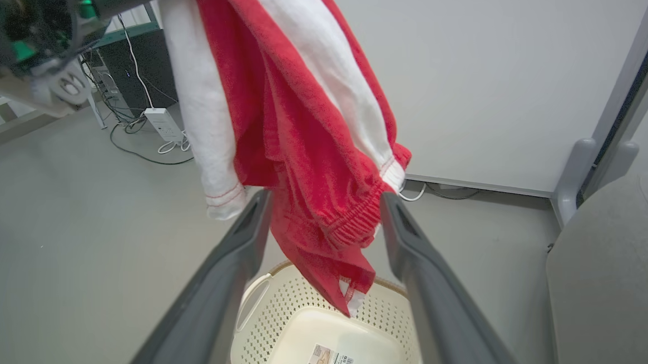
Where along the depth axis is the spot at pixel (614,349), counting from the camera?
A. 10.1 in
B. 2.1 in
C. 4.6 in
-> A
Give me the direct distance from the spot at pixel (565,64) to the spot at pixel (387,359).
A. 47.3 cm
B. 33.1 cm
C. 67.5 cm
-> C
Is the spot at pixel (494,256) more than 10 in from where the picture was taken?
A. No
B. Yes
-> B
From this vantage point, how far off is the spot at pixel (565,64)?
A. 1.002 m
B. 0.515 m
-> B
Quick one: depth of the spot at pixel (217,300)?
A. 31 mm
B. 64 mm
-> B
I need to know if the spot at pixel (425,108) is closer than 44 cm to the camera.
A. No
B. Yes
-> A
